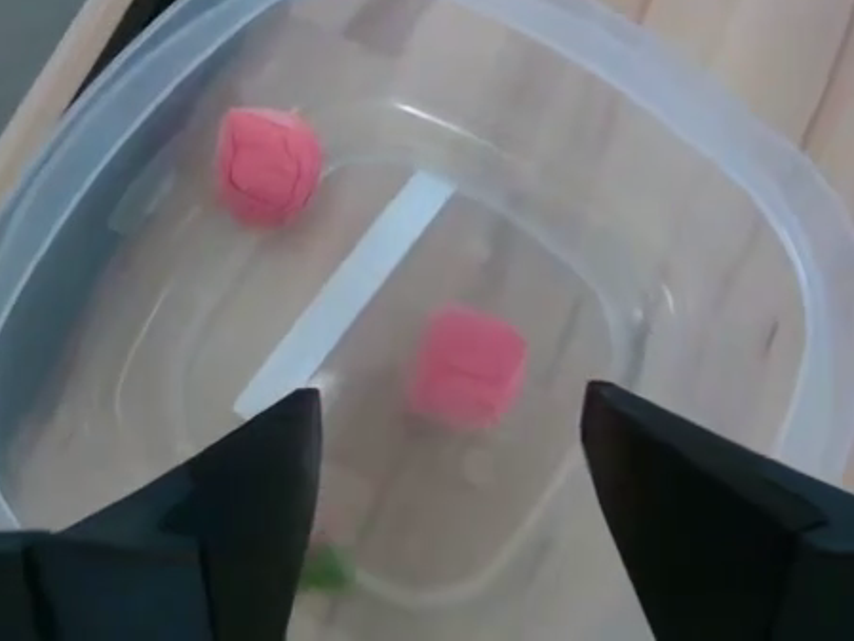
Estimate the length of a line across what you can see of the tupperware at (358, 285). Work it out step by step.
Real span ~ 21.3 cm
Opposite edges: (22, 183), (853, 437)
Span in the image = sqrt((853 - 22)**2 + (437 - 183)**2) = 869 px
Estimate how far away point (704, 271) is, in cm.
17.5
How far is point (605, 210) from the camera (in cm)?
17.7
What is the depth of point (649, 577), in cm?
8.3
